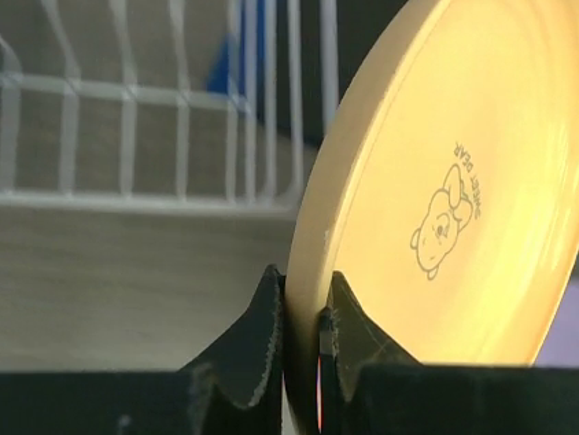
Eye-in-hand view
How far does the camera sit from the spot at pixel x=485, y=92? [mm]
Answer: Close to 187 mm.
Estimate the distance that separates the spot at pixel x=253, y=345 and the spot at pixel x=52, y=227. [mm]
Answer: Just about 259 mm.
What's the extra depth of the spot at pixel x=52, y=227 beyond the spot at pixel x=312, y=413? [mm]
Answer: That's about 201 mm.
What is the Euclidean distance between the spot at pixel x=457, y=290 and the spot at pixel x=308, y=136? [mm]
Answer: Around 183 mm, point to point.
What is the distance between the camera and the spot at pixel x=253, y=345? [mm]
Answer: It's about 90 mm away.
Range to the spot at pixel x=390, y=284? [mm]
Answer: Somewhere near 177 mm.
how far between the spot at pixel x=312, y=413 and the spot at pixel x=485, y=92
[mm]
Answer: roughly 130 mm
